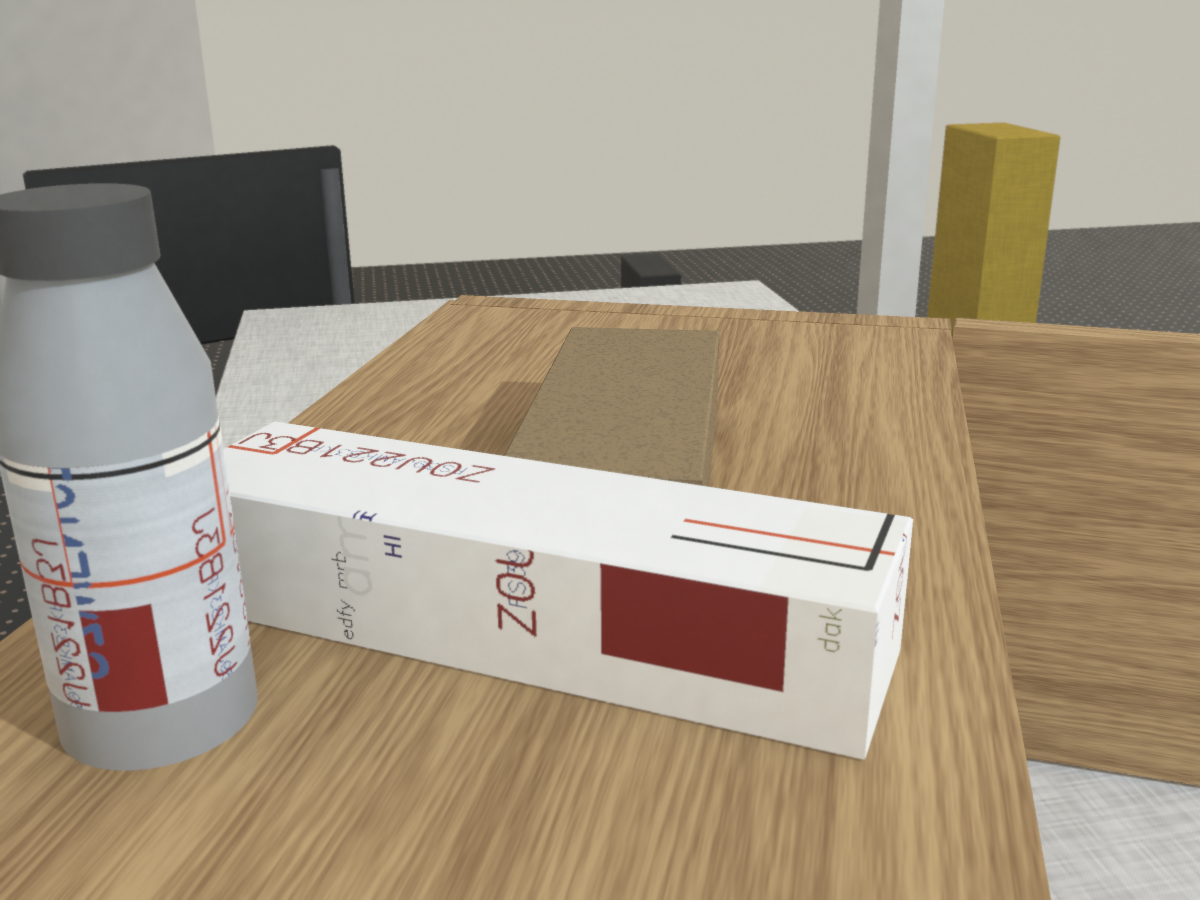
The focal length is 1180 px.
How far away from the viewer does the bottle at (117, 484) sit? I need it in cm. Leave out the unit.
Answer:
23.0
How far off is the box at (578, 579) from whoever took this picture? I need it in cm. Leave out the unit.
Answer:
26.5
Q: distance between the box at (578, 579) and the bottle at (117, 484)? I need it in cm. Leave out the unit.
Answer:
9.8
